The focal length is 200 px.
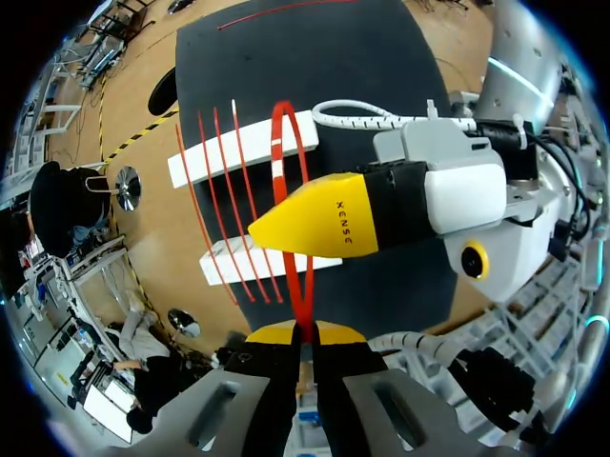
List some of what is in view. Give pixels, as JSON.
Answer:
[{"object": "red tape", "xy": [307, 290]}]

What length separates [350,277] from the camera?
511mm

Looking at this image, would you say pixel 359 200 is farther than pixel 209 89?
No

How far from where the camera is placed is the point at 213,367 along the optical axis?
1.734 metres

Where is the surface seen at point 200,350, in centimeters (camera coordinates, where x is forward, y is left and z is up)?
(167.7, 116.9, -124.1)

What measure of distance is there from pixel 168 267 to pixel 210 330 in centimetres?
70.3

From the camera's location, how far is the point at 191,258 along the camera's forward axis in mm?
1301

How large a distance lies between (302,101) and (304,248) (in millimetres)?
419

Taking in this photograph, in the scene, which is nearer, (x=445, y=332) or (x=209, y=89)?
(x=209, y=89)

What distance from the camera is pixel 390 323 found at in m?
0.573

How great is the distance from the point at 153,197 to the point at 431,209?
5.367ft

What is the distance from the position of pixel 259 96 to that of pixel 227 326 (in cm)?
170.5

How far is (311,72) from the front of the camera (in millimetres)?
343

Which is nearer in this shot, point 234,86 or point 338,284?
point 234,86

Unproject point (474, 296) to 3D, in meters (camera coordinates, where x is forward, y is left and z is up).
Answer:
(1.585, -1.797, -0.669)

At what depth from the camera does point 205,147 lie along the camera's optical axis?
29.4 cm

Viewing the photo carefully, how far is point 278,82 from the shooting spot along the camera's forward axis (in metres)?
0.349

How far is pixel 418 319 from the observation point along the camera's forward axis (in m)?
0.576
